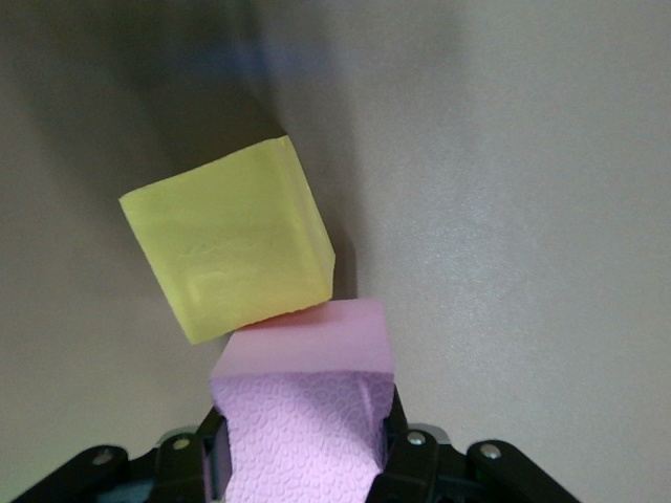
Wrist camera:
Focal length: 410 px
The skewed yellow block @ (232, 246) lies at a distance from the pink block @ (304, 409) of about 60 mm.
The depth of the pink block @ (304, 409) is 124 mm.
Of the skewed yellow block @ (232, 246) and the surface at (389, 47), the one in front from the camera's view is the skewed yellow block @ (232, 246).
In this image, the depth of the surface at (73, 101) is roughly 187 mm.
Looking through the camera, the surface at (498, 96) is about 184 mm away.
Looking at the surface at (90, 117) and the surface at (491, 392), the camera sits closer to the surface at (90, 117).
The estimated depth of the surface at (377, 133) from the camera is 190 mm.
